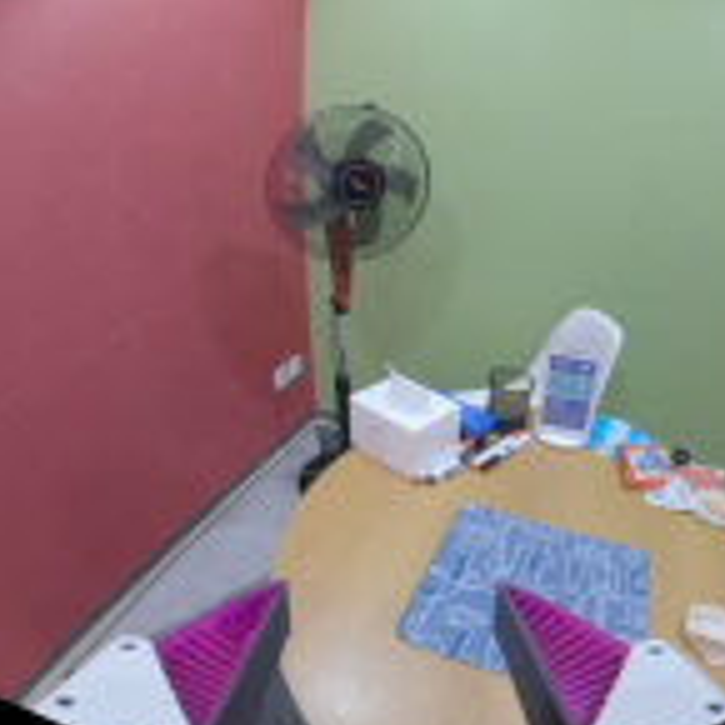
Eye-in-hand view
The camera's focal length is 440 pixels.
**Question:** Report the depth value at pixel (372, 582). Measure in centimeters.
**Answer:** It's 49.1 cm away.

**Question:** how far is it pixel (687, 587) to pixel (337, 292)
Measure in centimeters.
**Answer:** It comes to 117.0 cm.

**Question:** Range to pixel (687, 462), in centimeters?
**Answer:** Roughly 65.5 cm.

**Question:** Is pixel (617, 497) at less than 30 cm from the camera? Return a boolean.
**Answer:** false

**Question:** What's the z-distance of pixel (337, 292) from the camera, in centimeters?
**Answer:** Pixel (337, 292) sits about 132.8 cm away.

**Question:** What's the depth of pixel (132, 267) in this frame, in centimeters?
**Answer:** Looks like 109.8 cm.

